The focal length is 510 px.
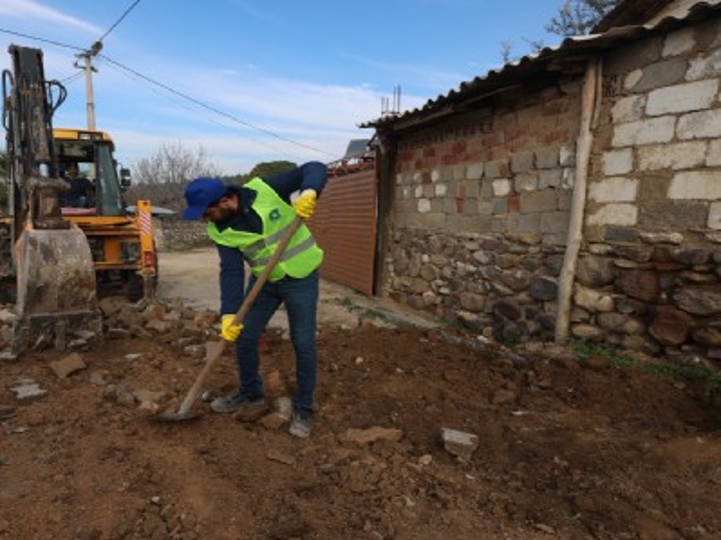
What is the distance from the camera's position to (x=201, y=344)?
16.5 feet

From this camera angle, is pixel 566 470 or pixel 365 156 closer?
pixel 566 470

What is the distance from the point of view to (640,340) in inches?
181

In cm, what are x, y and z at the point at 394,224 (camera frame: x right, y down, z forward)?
(47, -69, 788)

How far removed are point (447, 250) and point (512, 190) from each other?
4.03ft

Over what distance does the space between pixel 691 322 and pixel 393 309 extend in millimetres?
3673

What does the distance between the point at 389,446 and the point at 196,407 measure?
1.39 m

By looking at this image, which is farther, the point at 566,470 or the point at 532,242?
the point at 532,242

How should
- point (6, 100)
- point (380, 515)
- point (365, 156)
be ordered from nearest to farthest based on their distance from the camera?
point (380, 515), point (6, 100), point (365, 156)

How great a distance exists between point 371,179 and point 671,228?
4492 mm

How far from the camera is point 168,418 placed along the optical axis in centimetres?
313

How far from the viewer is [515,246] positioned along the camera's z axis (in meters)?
5.61

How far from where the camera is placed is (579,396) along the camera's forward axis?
4.04 m

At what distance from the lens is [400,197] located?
25.4ft

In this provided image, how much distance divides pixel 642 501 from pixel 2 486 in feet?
10.6

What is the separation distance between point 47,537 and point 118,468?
0.61 meters

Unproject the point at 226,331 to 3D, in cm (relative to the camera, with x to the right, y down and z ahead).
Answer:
(-86, 39, 312)

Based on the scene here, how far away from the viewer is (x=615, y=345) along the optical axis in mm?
4749

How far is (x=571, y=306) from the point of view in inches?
198

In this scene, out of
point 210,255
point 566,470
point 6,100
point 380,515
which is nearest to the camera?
point 380,515

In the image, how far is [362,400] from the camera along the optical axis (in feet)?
12.6

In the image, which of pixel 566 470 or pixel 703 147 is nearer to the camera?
pixel 566 470

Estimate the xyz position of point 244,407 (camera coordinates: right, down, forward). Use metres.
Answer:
(-0.80, 0.94, 3.39)
